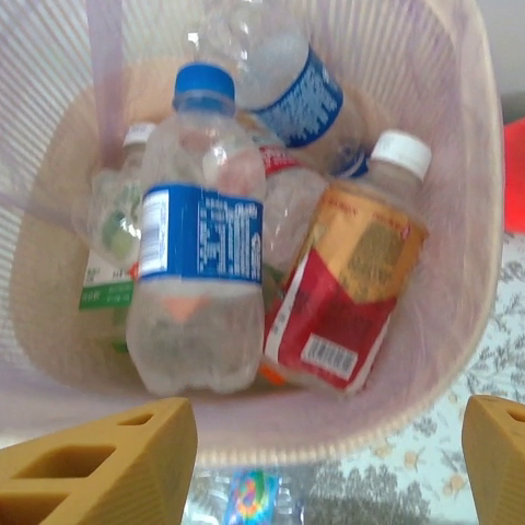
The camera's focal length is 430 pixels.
To grasp the blue-labelled bottle at 196,323, the jaws have to slide left.
The blue cap lies roughly 184 mm from the fingertips.
In the pointing direction, the distance still to close between the jaws and the blue-labelled bottle at 196,323 is 77 mm.
